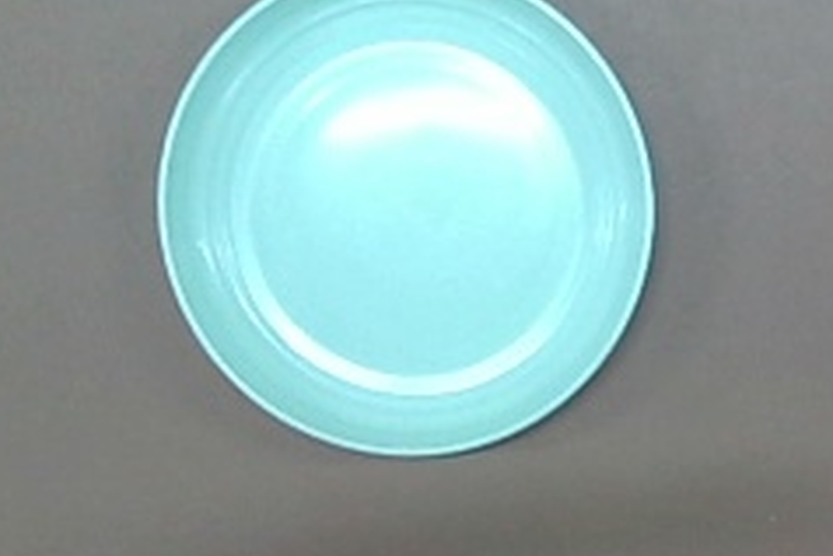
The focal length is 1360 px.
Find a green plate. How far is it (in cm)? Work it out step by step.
Position in the image: (404, 173)
Edge pixels: (229, 29), (583, 383)
Size in the image = sqrt((583 - 229)^2 + (383 - 29)^2) = 501 px
Actual size ≈ 19.8 cm
Depth = focal length * actual size / size in the image = 1360 * 19.8 / 501 = 53.7 cm
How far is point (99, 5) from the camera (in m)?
0.55
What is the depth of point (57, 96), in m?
0.56
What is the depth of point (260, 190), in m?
0.56
